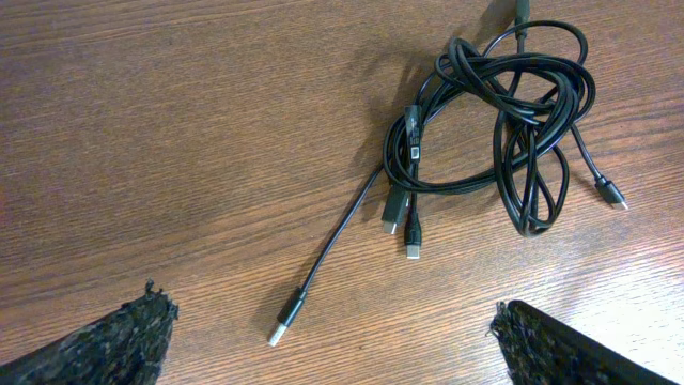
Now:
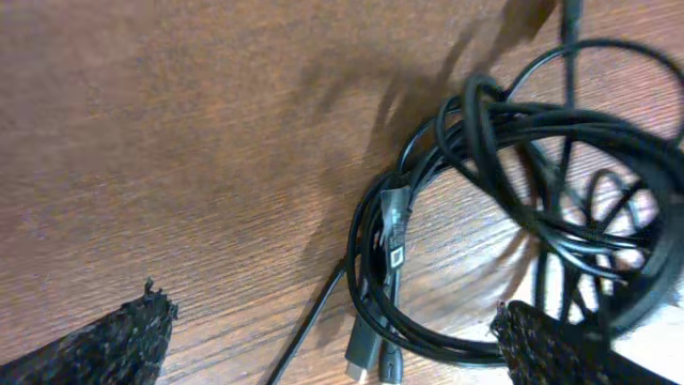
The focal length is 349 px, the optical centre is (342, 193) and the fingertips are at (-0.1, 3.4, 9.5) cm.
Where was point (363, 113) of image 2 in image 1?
[392, 76]
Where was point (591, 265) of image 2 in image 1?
[528, 119]
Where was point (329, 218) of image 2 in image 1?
[371, 138]
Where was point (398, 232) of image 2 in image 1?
[415, 135]
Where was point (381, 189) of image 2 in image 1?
[404, 115]
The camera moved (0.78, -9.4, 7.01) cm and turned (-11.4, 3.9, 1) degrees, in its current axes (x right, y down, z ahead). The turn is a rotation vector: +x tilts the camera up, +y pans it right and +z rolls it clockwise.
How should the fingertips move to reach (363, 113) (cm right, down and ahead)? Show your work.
Match in image 1: (392, 76)
Lens distortion: small
With the camera's turn undone = (392, 76) rotated by (11.4, -3.9, -1) degrees = (369, -7)
Disparity in y = -7 − 113 = -120 px
Pixels from centre = -7 − 193 = -200 px
Depth = (focal length × move down − pixels from centre × move ahead) / disparity = (349 × (-9.4) − (-200) × 7.01) / (-120) = (-3280.6 − (-1402)) / (-120) = -1878.6 / (-120) = 15.7 cm
Right of the camera = (x − centre x) × depth / focal length = (363 − 342) × 15.7 / 349 = 0.9 cm
Down from the camera = (y − centre y) × depth / focal length = (113 − 193) × 15.7 / 349 = -3.6 cm
From the fingertips = (right, down, depth) − fingertips = (0.9, -3.6, 15.7) − (-0.1, 3.4, 9.5) = (1.0, -7.0, 6.2) cm
Is that point where the fingertips would close? no
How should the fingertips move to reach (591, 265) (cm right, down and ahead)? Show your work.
Match in image 1: (528, 119)
Lens distortion: small
With the camera's turn undone = (528, 119) rotated by (11.4, -3.9, -1) degrees = (507, 43)
Disparity in y = 43 − 265 = -222 px
Pixels from centre = 43 − 193 = -150 px
Depth = (focal length × move down − pixels from centre × move ahead) / disparity = (349 × (-9.4) − (-150) × 7.01) / (-222) = (-3280.6 − (-1051.5)) / (-222) = -2229.1 / (-222) = 10.0 cm
Right of the camera = (x − centre x) × depth / focal length = (591 − 342) × 10.0 / 349 = 7.1 cm
Down from the camera = (y − centre y) × depth / focal length = (265 − 193) × 10.0 / 349 = 2.1 cm
From the fingertips = (right, down, depth) − fingertips = (7.1, 2.1, 10.0) − (-0.1, 3.4, 9.5) = (7.2, -1.3, 0.5) cm
Is that point where the fingertips would close? no
